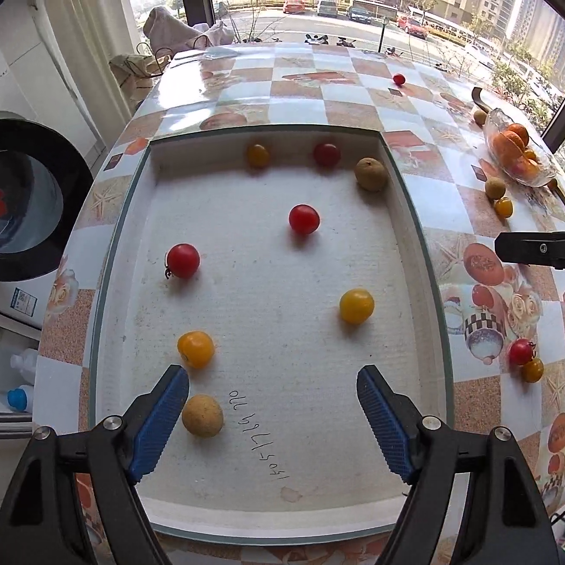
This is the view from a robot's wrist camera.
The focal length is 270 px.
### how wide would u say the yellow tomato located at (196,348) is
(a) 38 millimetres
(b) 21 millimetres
b

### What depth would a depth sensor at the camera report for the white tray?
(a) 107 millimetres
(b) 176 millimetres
b

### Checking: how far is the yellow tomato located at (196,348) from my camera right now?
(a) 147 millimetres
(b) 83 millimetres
a

